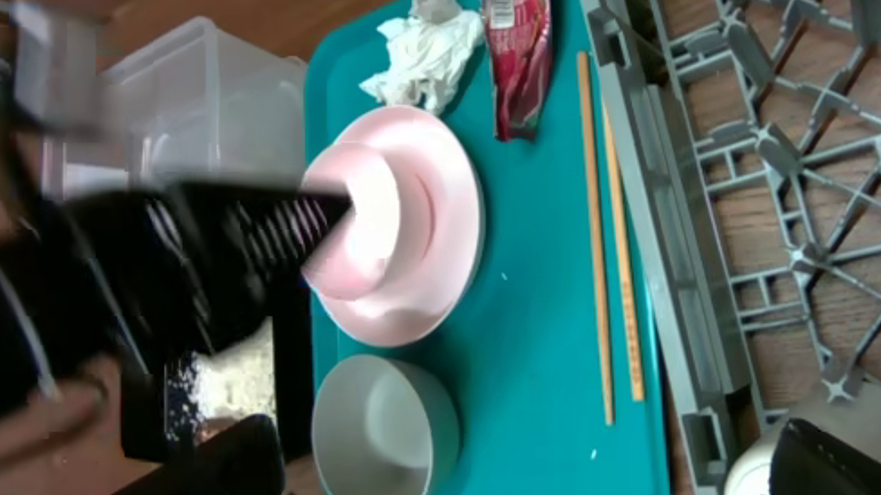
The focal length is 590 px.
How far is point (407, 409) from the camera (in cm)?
45.2
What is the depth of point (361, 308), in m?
0.46
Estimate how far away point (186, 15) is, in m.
0.69
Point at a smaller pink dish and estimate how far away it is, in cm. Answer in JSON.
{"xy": [374, 248], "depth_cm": 42.1}
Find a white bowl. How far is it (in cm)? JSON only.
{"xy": [387, 429], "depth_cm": 46.2}
